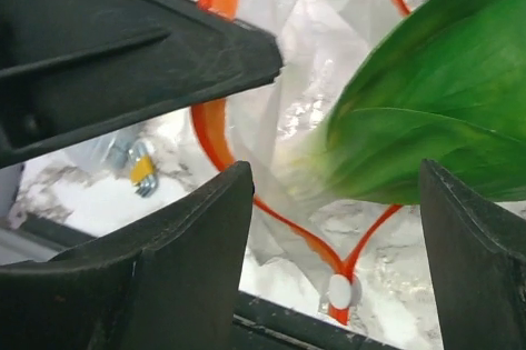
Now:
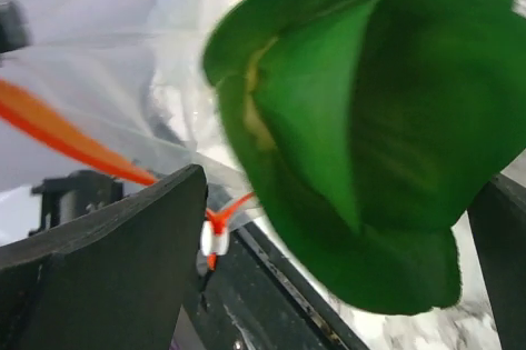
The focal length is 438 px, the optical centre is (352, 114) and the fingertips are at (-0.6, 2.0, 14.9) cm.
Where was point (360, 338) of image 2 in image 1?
[394, 347]
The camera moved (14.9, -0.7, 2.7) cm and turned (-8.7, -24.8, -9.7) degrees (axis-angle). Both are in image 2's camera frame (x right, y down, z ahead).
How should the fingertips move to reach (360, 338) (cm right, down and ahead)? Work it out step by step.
Match in image 1: (394, 347)
Lens distortion: small
Without the rotation = (394, 347) rotated by (8.7, 24.8, 9.7) degrees = (556, 310)
Shift in x = 556 - 360 = 196 px
Pixels from centre = 556 - 352 = 204 px
Depth = (focal length × move right - pixels from centre × move ahead) / shift = (438 × 14.9 - 204 × 2.7) / 196 = (6526.2 - 550.8) / 196 = 5975.4 / 196 = 30.5 cm
Right of the camera = (x - centre x) × depth / focal length = (360 - 352) × 30.5 / 438 = 0.6 cm
Down from the camera = (y - centre y) × depth / focal length = (338 - 114) × 30.5 / 438 = 15.6 cm
Offset = (right, down, depth) - fingertips = (0.6, 15.6, 30.5) - (-0.6, 2.0, 14.9) = (1.2, 13.6, 15.6) cm
Between the fingers? no
